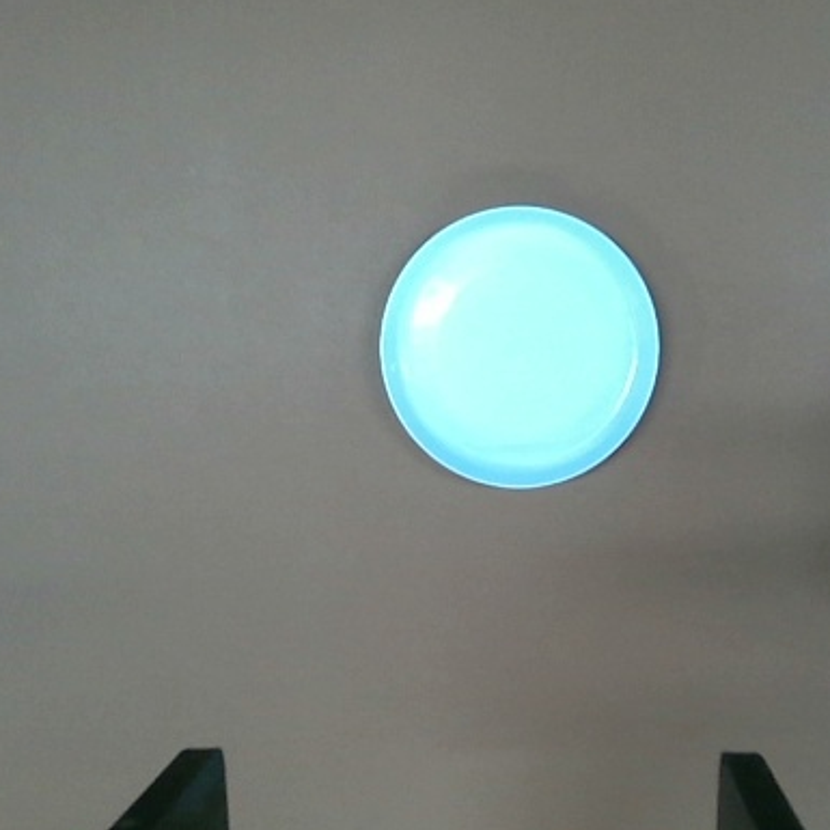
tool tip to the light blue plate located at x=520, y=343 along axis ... 41.7 centimetres
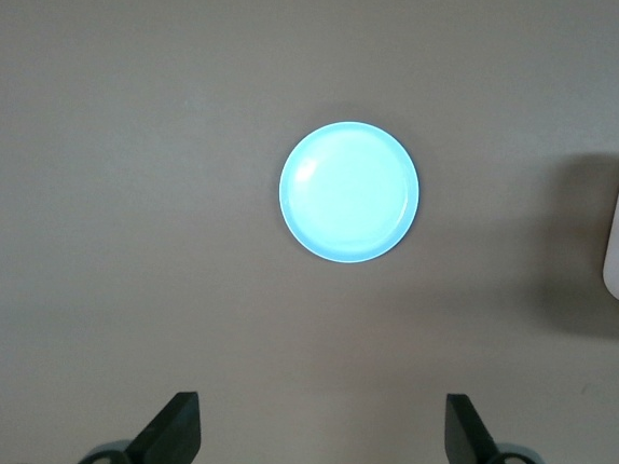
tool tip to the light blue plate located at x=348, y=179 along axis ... 41.7 centimetres
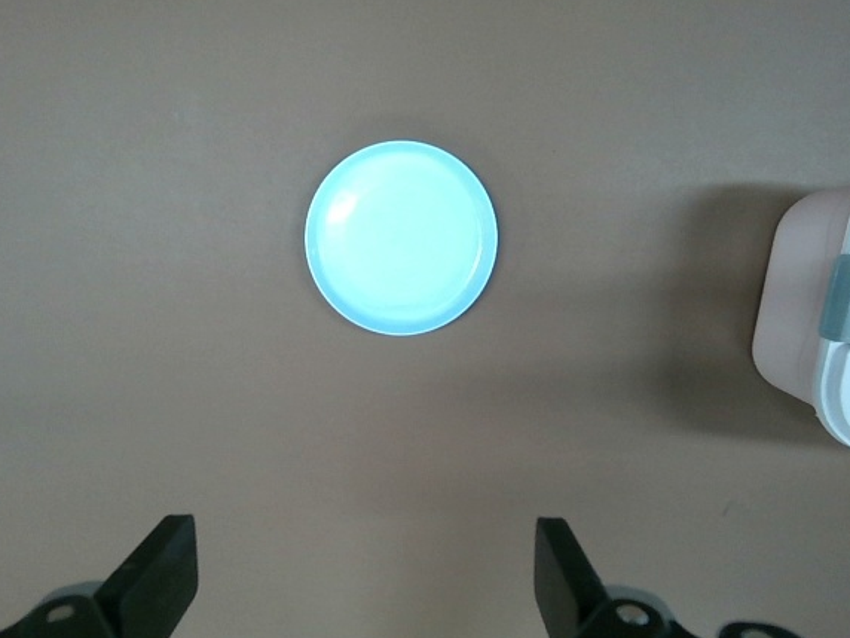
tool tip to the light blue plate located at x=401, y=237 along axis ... 41.7 centimetres
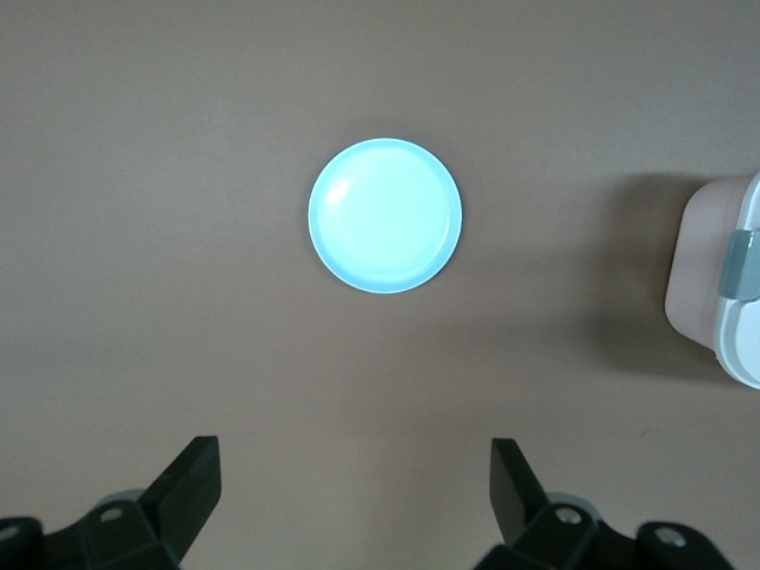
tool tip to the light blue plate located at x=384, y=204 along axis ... 41.7 centimetres
